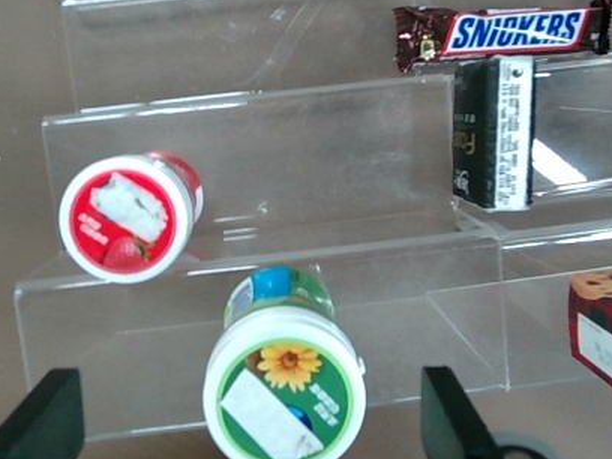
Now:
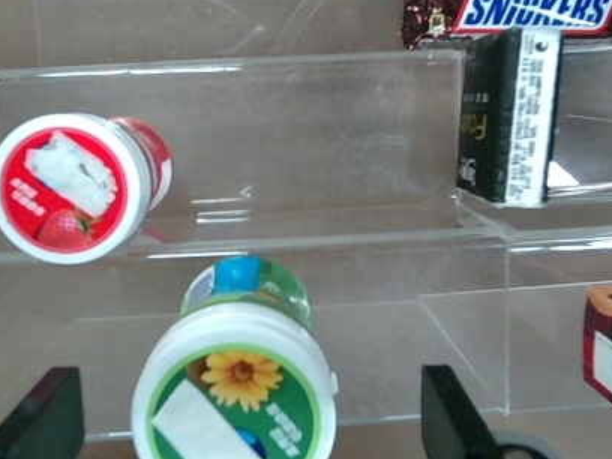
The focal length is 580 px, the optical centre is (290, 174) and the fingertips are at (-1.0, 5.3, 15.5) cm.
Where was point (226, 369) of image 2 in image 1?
[276, 358]
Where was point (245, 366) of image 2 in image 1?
[291, 356]
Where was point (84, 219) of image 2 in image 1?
[141, 245]
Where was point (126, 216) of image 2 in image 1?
[176, 240]
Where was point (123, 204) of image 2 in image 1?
[173, 230]
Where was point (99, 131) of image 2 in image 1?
[150, 170]
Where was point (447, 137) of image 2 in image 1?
[443, 149]
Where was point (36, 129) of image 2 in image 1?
[98, 172]
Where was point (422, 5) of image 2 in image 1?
[413, 32]
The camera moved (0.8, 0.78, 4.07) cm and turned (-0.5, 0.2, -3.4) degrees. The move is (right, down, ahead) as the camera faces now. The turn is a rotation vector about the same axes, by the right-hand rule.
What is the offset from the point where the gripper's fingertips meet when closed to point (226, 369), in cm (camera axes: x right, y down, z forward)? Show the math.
In image 1: (276, 358)
Lens distortion: small
Corrected for the turn = (276, 358) rotated by (0.5, -0.2, 3.4) degrees = (263, 351)
Disparity in x = 263 - 226 = 37 px
Pixels from centre = 263 - 290 = -27 px
Depth = (focal length * move right - pixels from centre * move ahead) / disparity = (580 * 0.8 - (-27) * 4.07) / 37 = (464 - (-109.89)) / 37 = 573.89 / 37 = 15.5 cm
Right of the camera = (x - centre x) * depth / focal length = (226 - 290) * 15.5 / 580 = -1.7 cm
Down from the camera = (y - centre y) * depth / focal length = (369 - 174) * 15.5 / 580 = 5.2 cm
Offset = (right, down, depth) - fingertips = (-1.7, 5.2, 15.5) - (-1.0, 5.3, 15.5) = (-0.7, -0.1, 0.0) cm
Between the fingers? yes
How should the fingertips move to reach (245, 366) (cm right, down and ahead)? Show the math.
In image 1: (291, 356)
Lens distortion: small
Corrected for the turn = (291, 356) rotated by (0.5, -0.2, 3.4) degrees = (278, 350)
Disparity in x = 278 - 245 = 33 px
Pixels from centre = 278 - 290 = -12 px
Depth = (focal length * move right - pixels from centre * move ahead) / disparity = (580 * 0.8 - (-12) * 4.07) / 33 = (464 - (-48.84)) / 33 = 512.84 / 33 = 15.5 cm
Right of the camera = (x - centre x) * depth / focal length = (245 - 290) * 15.5 / 580 = -1.2 cm
Down from the camera = (y - centre y) * depth / focal length = (366 - 174) * 15.5 / 580 = 5.1 cm
Offset = (right, down, depth) - fingertips = (-1.2, 5.1, 15.5) - (-1.0, 5.3, 15.5) = (-0.2, -0.2, 0.0) cm
Between the fingers? yes
